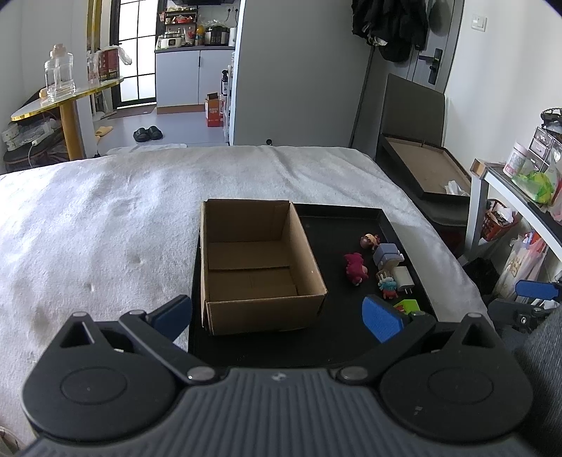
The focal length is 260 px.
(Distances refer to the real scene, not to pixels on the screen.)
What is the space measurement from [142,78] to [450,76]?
10.399ft

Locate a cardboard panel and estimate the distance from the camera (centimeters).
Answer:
[422, 165], 85.7 centimeters

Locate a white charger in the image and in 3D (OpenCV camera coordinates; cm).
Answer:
[404,278], at (23.9, 8.5, 44.0)

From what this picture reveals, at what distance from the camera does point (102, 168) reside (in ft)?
2.174

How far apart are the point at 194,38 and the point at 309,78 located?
1.679 meters

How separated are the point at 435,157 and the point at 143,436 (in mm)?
1190

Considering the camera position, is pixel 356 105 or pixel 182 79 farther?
pixel 182 79

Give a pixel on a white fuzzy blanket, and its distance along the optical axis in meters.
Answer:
[105, 218], 0.495 meters

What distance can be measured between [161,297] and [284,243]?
0.745 feet

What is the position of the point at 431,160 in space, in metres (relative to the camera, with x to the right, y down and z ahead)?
(0.641, -0.298, 0.907)

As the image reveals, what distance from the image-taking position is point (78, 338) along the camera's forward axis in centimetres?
6.8

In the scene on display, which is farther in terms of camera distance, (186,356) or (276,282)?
(276,282)

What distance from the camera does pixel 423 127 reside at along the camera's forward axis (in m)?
0.948

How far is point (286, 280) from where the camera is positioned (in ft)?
1.383

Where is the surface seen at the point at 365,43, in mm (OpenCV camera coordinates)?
(608, -1284, 1352)

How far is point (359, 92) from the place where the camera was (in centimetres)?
161.9

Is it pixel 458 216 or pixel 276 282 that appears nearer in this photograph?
pixel 276 282

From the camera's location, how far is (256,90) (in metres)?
1.500

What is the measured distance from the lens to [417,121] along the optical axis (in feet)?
3.049

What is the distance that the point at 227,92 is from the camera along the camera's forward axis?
168.6cm

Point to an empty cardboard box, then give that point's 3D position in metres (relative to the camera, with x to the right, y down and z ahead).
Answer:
(256, 267), at (-0.032, 0.058, 0.430)

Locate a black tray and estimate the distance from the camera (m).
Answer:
[337, 225], 0.554 m

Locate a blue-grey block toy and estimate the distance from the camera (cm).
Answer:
(386,256), 44.9 cm
